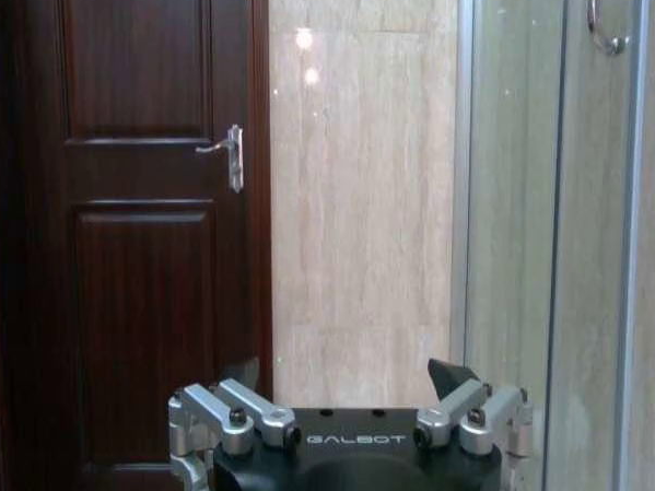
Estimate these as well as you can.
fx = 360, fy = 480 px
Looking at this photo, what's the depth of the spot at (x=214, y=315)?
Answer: Around 111.3 cm.
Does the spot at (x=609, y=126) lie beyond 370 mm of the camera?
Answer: yes
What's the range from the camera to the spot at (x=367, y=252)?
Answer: About 100.1 cm.
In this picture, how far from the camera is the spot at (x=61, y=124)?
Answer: That's 106.3 cm.
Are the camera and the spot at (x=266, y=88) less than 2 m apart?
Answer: yes
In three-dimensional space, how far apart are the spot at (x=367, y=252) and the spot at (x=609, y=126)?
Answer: About 58.1 cm apart.
